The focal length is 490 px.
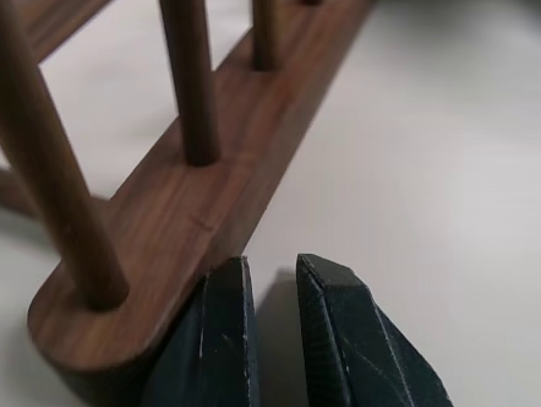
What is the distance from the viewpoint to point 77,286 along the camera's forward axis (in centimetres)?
7.6

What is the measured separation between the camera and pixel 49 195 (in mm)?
63

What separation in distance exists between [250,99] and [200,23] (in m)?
0.039

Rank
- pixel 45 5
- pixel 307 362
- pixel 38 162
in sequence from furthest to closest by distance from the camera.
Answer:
pixel 45 5, pixel 307 362, pixel 38 162

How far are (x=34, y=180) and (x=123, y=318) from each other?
0.029 meters

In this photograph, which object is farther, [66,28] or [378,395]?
[66,28]

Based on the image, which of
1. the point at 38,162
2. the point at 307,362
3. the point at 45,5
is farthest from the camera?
the point at 45,5

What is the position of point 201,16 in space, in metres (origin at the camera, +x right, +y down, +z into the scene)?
(-0.012, -0.032, 0.084)

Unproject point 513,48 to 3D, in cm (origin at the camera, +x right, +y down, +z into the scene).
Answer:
(8.0, -5.1, 17.0)

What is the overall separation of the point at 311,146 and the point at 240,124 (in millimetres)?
28

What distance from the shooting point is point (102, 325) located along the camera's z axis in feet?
0.252

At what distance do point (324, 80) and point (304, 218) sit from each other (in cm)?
4.9

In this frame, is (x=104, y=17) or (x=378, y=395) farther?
(x=104, y=17)

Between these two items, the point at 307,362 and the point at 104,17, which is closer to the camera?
the point at 307,362

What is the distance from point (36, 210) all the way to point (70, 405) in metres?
0.044

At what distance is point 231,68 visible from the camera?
0.131 metres

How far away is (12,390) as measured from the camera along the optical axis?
0.088 metres

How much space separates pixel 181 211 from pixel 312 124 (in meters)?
0.061

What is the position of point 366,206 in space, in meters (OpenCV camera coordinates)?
(0.024, 0.001, 0.122)

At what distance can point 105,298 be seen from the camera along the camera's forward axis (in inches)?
3.05

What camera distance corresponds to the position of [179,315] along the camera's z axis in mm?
84

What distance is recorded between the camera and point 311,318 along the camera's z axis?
0.280 ft

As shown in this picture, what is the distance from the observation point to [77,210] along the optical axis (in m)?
0.066
